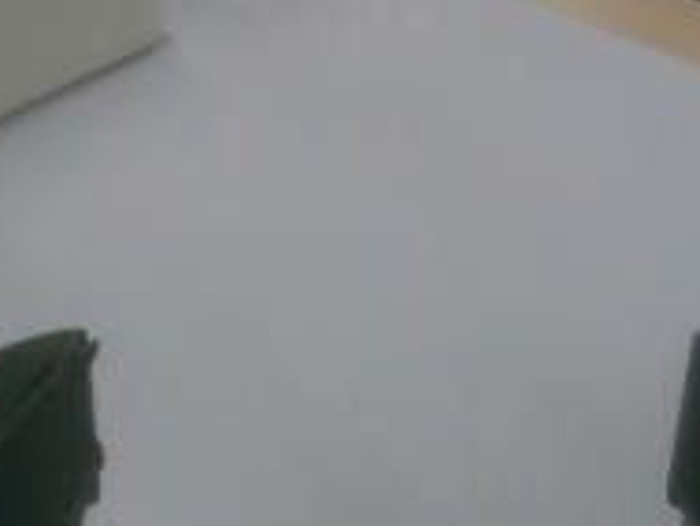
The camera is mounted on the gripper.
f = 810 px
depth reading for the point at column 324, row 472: 213 millimetres.
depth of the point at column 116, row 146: 318 millimetres.
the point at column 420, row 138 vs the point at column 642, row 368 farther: The point at column 420, row 138.
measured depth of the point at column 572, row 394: 233 millimetres.
